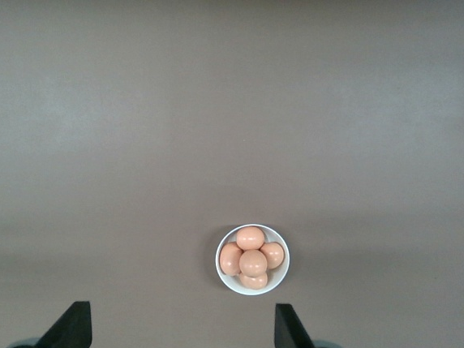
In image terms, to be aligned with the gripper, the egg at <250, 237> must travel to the left.
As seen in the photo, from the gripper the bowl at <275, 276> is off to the right.
